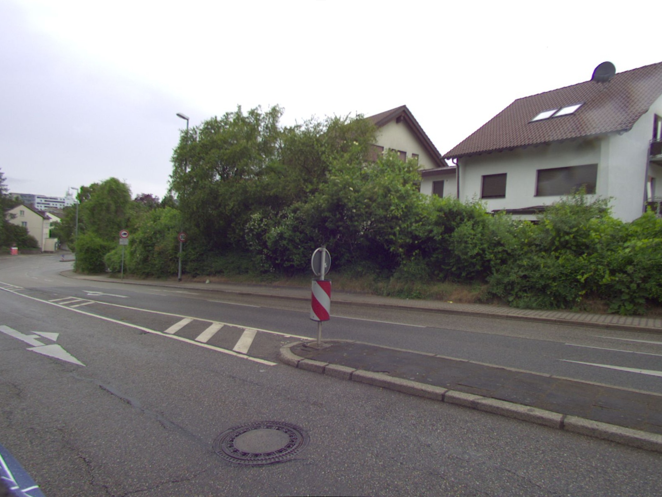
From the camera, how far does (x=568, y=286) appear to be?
12103mm

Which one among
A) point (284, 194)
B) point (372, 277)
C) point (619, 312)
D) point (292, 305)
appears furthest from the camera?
point (284, 194)

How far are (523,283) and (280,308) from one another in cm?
770

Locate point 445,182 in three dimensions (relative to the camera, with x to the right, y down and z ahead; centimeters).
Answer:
(800, -451, 2899)

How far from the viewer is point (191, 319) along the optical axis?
34.0ft

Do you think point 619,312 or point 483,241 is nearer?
point 619,312

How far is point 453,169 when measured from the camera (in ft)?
90.9

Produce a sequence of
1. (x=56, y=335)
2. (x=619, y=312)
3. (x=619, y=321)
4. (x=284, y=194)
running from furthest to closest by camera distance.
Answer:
(x=284, y=194), (x=619, y=312), (x=619, y=321), (x=56, y=335)

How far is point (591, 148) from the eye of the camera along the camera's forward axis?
1963 centimetres

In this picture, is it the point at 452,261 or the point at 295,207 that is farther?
the point at 295,207

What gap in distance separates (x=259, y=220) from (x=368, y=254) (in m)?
5.50

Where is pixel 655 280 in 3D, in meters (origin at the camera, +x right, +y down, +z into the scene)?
(8.35, 0.80, 10.81)

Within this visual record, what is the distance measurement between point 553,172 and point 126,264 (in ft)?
98.1

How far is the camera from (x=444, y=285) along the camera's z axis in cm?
1539

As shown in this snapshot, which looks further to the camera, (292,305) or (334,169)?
(334,169)

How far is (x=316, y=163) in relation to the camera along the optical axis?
1948 cm

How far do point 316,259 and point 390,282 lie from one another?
12.7 feet

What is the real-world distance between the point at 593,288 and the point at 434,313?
14.6 feet

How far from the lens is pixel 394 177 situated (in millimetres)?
16190

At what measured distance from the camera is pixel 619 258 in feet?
37.9

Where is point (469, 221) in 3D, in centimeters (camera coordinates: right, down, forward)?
(509, -98, 1533)

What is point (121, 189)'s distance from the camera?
47525 mm

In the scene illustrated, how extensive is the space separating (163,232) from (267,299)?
1625 cm
